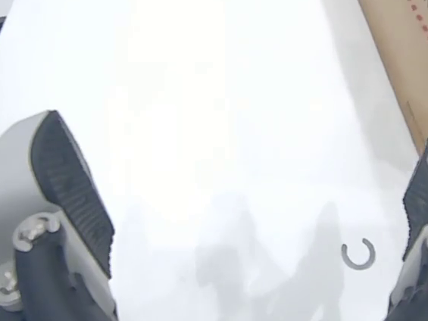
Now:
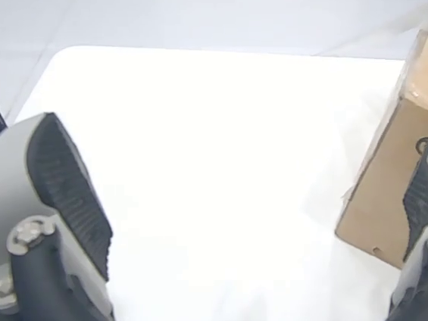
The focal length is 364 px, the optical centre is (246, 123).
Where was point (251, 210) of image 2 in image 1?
[286, 4]
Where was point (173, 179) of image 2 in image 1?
out of view
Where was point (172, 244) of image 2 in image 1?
[206, 41]
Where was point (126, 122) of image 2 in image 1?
out of view
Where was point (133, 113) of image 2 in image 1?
out of view
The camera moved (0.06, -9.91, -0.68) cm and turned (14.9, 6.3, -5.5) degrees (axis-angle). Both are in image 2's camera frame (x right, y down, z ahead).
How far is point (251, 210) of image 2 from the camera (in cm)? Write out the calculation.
Match in image 1: (286, 4)
Lens distortion: small
Without the rotation = (286, 4) rotated by (-14.9, -6.3, 5.5) degrees = (251, 105)
Parallax in y = 105 − 210 = -105 px
Pixels from centre = 105 − 123 = -18 px
Depth = (focal length × move down − pixels from centre × move ahead) ÷ parallax = (364 × (-9.91) − (-18) × (-0.68)) ÷ (-105) = (-3607.24 − 12.24) ÷ (-105) = -3619.48 ÷ (-105) = 34.5 cm
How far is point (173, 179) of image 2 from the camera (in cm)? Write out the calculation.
Match in image 1: out of view, so can't triangulate
Estimated depth ≈ 35.8 cm
